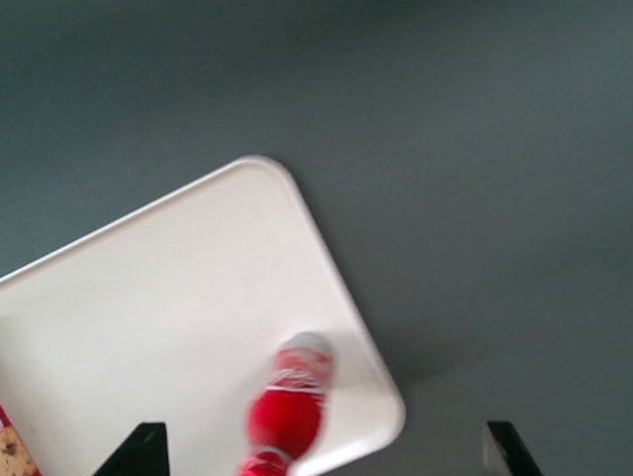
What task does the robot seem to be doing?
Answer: It seems to be picking up items from a tray or placing them on it.
Could you tell me how far apart the coke bottle at (284, 414) and the spot at pixel (131, 171) really are?
Answer: It's about 241 millimeters.
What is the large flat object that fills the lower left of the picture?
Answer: A tray
Need depth of the spot at pixel (117, 92) from the camera.
Answer: About 440 millimeters from the camera.
The coke bottle at (284, 414) vs the spot at pixel (337, 7): is the first one nearer the camera? (yes/no)
Answer: yes
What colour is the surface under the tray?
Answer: The surface is dark grey with a slight green tint.
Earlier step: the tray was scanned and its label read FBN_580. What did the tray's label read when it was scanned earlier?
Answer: The tray's label read FBN_580.
